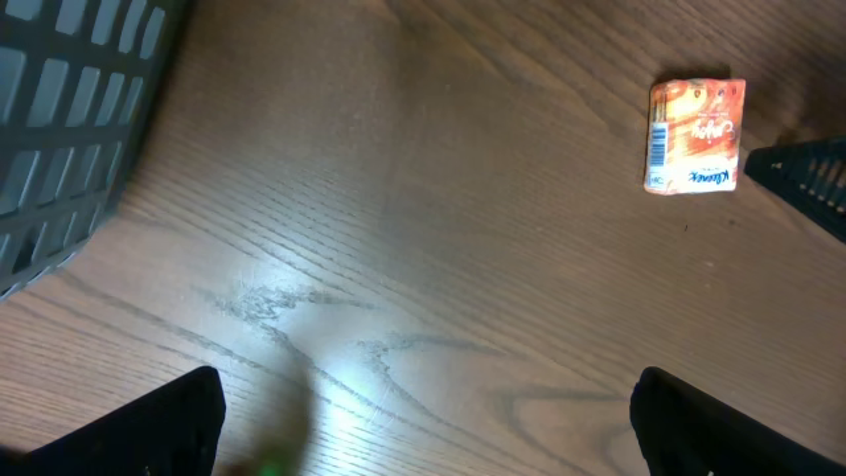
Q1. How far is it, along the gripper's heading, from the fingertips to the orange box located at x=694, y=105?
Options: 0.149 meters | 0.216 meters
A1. 0.216 meters

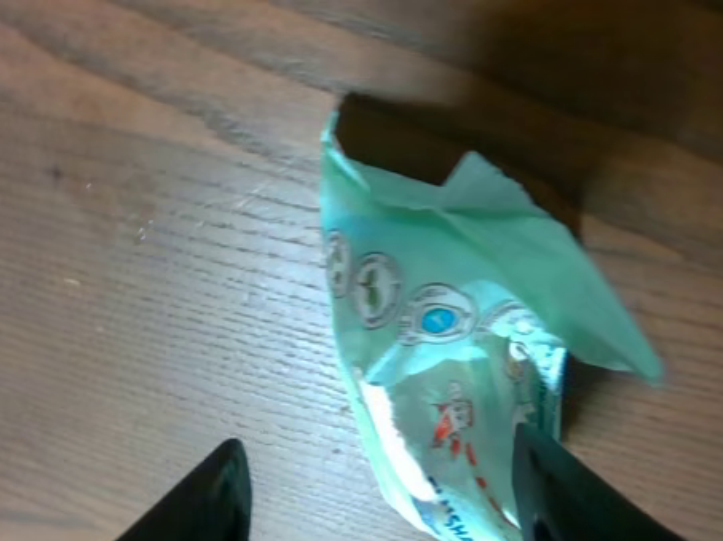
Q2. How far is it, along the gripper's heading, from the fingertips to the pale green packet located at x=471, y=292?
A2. 0.020 meters

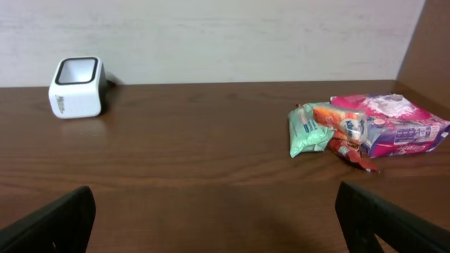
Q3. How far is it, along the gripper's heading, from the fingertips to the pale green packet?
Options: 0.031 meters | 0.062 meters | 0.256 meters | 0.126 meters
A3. 0.256 meters

